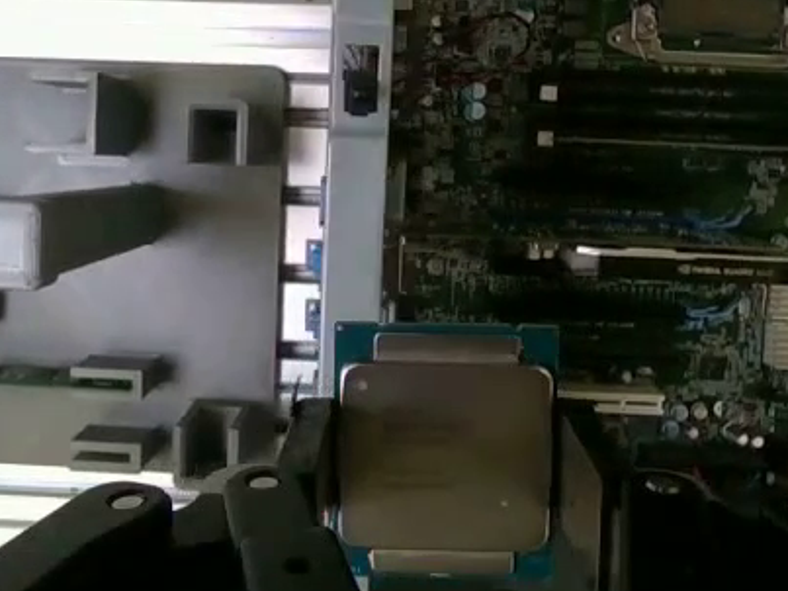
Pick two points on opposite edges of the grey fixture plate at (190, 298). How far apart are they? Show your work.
Physical span ≈ 20.5 cm
Opposite edges: (50, 462), (61, 63)
Span in pixels = √((61 - 50)² + (462 - 63)²) = 399 px
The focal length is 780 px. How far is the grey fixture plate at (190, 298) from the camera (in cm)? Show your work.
Depth = focal length · physical span / span in pixels = 780 · 20.5 / 399 = 40.1 cm
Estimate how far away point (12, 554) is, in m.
0.089
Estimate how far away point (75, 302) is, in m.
0.392
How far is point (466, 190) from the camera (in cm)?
36.7
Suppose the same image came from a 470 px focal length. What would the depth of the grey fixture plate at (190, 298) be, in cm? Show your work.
Depth = focal length · physical span / span in pixels = 470 · 20.5 / 399 = 24.1 cm
